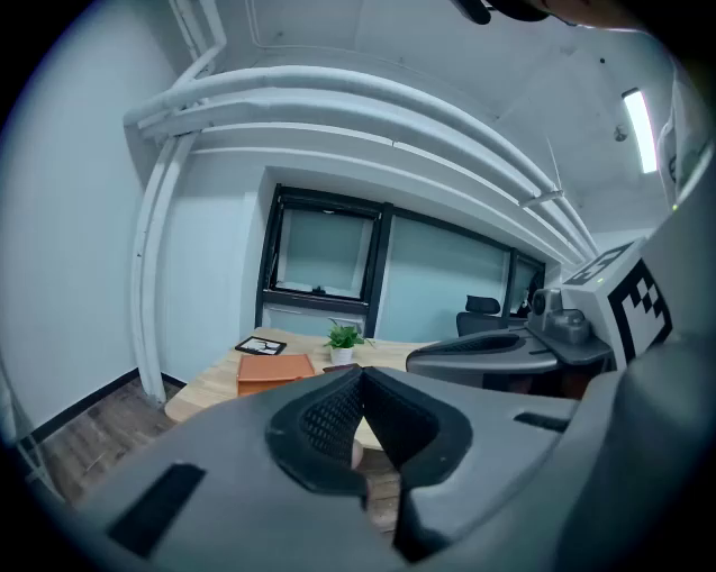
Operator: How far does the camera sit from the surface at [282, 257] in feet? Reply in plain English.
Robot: From the lens, the surface at [282, 257] is about 4.6 ft away.
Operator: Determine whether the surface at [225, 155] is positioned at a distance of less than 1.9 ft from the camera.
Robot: no
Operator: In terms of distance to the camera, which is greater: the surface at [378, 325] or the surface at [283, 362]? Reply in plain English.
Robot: Measured from the camera, the farther of the surface at [378, 325] and the surface at [283, 362] is the surface at [378, 325].
